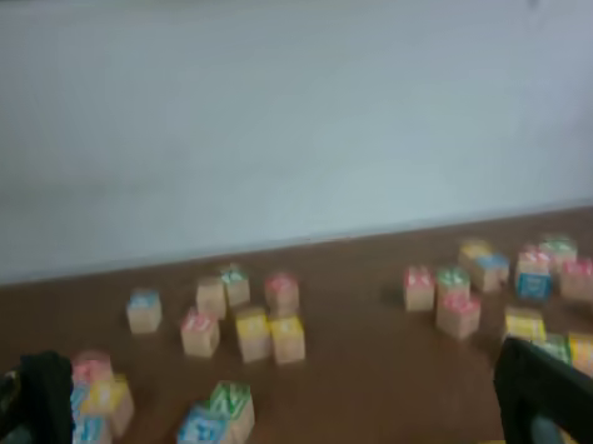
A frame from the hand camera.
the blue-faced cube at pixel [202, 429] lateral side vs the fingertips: Left.
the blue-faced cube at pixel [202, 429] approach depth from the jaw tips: 13.1 centimetres.
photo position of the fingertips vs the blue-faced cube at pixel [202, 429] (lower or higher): Higher.
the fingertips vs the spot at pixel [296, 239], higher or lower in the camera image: Lower.
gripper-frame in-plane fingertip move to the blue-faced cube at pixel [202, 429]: 5.1 centimetres left, 19.4 centimetres down.
